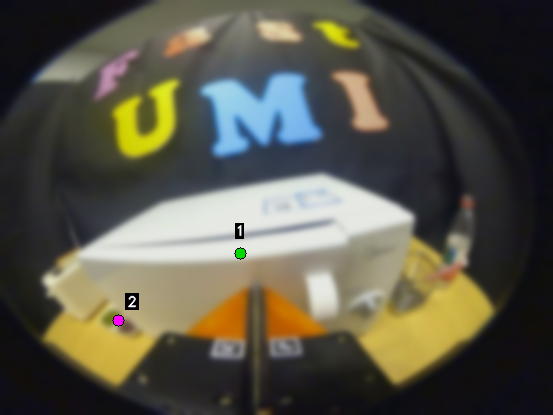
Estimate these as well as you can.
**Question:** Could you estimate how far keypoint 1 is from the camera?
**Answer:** About 0.120 meters

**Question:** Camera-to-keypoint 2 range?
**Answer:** About 0.237 meters

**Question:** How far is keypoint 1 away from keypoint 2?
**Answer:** About 0.447 meters

